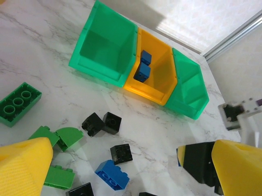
The fingertips would come level with the blue lego located at <109, 174> after a forward move of 8.6cm.
Viewed through the wrist-mounted camera, the blue lego located at <109, 174> is displaced vertically from the gripper's boresight by 15.3cm down.
To bring the tool in line with the blue lego located at <109, 174>, nudge it left.
